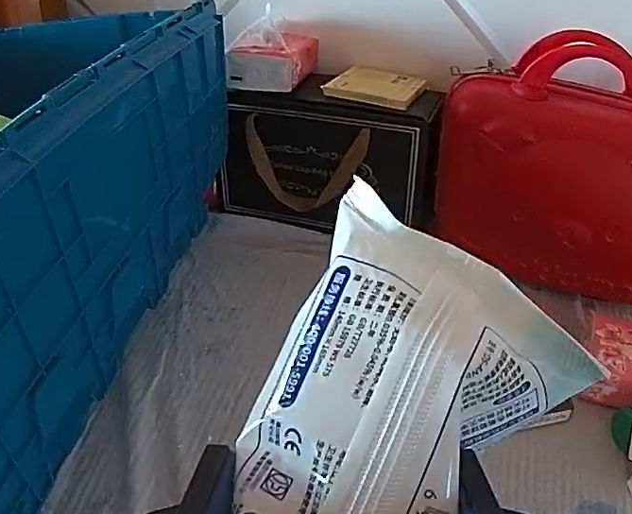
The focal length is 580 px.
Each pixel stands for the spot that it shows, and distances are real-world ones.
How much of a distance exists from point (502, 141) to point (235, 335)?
34.5 cm

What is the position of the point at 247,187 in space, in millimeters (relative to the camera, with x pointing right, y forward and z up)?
(-89, 753, 91)

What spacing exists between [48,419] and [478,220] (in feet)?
1.556

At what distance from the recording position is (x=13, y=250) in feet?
1.047

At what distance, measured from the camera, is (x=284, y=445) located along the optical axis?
0.108m

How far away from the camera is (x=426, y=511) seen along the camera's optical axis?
0.325 feet

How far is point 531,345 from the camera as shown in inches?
4.67

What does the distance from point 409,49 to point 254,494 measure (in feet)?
2.270

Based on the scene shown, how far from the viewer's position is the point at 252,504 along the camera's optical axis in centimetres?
10.3

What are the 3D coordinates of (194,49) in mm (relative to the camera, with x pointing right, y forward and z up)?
(-121, 544, 208)

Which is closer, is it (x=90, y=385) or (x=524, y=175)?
(x=90, y=385)

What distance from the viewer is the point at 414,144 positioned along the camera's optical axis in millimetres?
647

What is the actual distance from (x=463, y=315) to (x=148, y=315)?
56.9 cm

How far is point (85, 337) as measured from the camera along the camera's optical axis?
410 mm

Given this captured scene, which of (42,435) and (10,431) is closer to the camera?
(10,431)

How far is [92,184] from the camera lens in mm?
399

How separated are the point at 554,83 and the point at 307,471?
58.2 centimetres

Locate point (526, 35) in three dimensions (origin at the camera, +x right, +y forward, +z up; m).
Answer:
(0.253, 0.642, 0.276)

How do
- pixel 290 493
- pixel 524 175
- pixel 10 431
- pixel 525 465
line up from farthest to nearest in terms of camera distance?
pixel 524 175
pixel 525 465
pixel 10 431
pixel 290 493

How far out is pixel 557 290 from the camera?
0.657 meters

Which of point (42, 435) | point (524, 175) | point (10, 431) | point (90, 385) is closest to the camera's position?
point (10, 431)

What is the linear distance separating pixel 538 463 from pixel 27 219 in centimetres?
45.7

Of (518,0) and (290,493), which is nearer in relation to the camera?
(290,493)
